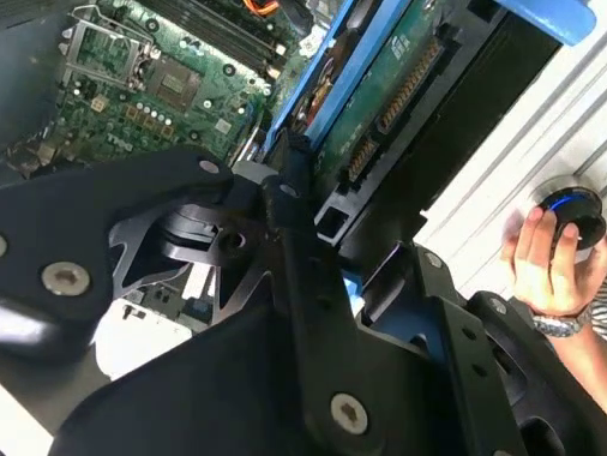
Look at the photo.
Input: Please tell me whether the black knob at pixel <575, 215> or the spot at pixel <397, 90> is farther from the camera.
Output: My answer is the black knob at pixel <575, 215>.
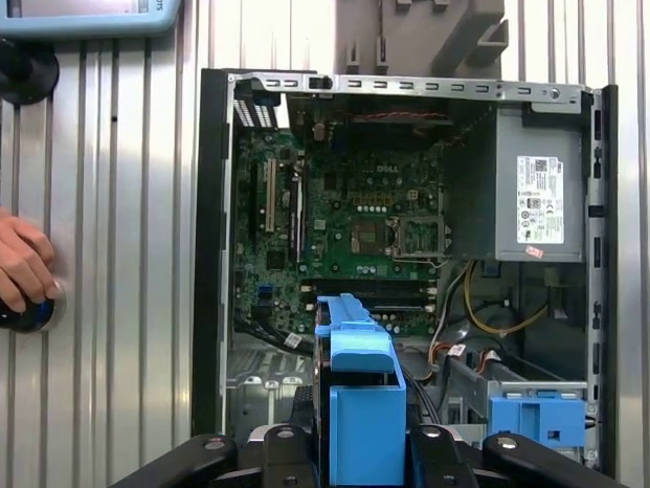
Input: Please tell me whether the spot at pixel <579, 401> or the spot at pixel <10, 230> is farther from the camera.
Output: My answer is the spot at pixel <10, 230>.
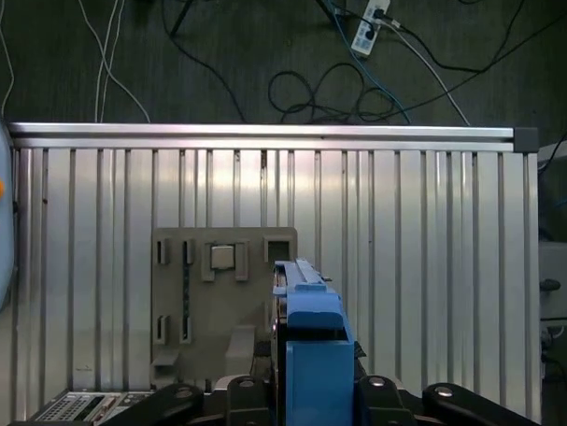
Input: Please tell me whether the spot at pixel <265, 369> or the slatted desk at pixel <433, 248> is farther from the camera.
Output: My answer is the slatted desk at pixel <433, 248>.
